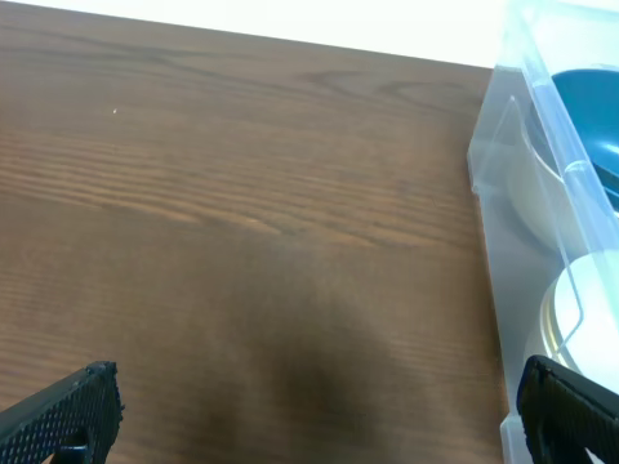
Distance to point (258, 32) exceeds distance to point (25, 435) by how much? Tell me briefly.
Answer: I'd say 487 mm.
Distance to point (213, 29) exceeds distance to point (530, 370) by how much? Tell me briefly.
Answer: I'd say 472 mm.
Distance to point (365, 110) exceeds distance to point (249, 389) by how much? Tell me briefly.
Answer: I'd say 218 mm.
How far back from the lens is point (219, 72)? Tell me briefly.
Answer: Approximately 478 mm.
What distance separates point (219, 72) from point (365, 110)? Tell me briefly.
Answer: Around 173 mm.
Kindly provide the distance between point (258, 32) and point (25, 435). Tell me briefly.
Answer: About 572 mm, straight-line.
